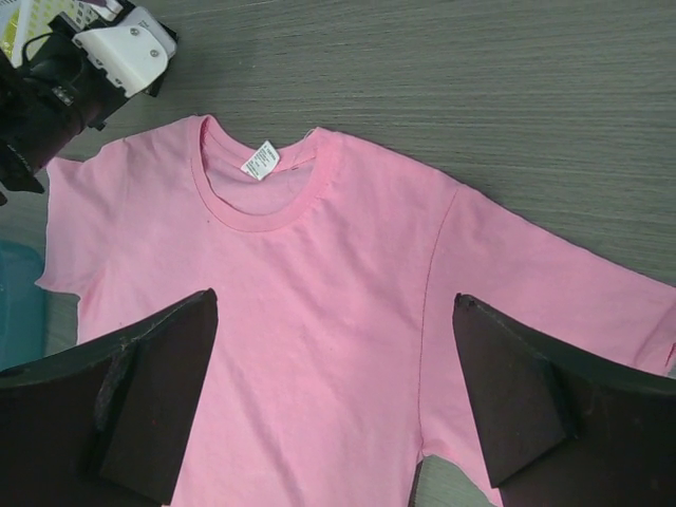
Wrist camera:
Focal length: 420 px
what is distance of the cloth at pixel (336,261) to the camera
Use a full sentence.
The distance between the lens and the cloth is 14.4 inches.
